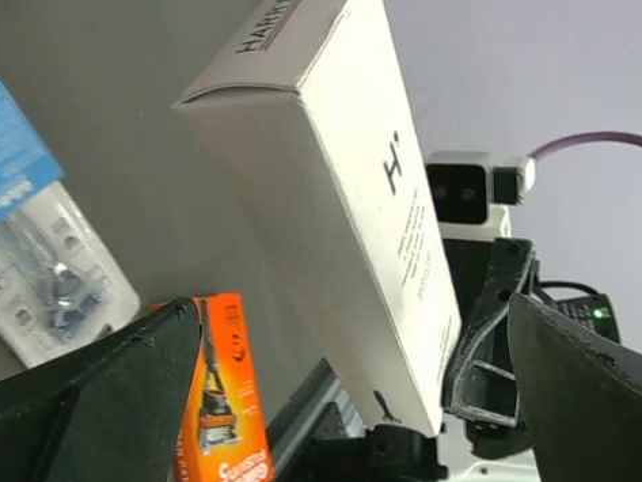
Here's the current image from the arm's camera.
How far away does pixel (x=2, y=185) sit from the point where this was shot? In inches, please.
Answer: 12.4 in
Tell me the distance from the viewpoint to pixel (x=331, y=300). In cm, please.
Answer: 15.6 cm
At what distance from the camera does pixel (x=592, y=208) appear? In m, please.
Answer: 0.720 m
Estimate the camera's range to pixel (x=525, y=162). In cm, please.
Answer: 32.0 cm
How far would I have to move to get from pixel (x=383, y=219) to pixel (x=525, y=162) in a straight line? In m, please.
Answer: 0.212 m
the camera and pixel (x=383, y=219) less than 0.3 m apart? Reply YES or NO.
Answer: YES
